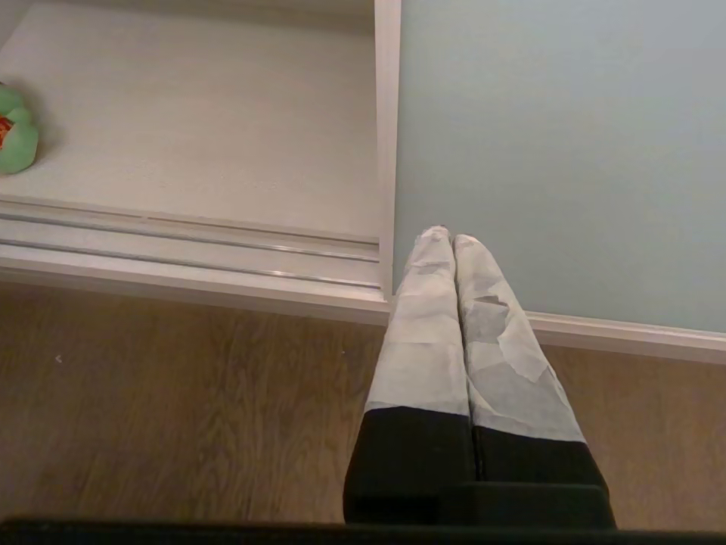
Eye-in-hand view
**Question:** Depth estimate for point (x=124, y=101), please.
**Answer:** about 85.1 centimetres

**Question:** Let me know the depth of point (x=277, y=176).
**Answer:** about 78.1 centimetres

**Question:** what's the real distance point (x=2, y=67) to point (x=124, y=101)
**Answer:** about 22.9 centimetres

**Question:** Quick one: depth of point (x=344, y=25)?
**Answer:** about 92.4 centimetres

**Question:** Tell me which of point (x=321, y=490) and point (x=621, y=207) sits nearer to the lens.
**Answer:** point (x=621, y=207)

**Question:** Which is further into the scene, point (x=670, y=250) or point (x=2, y=67)?
**Answer:** point (x=2, y=67)

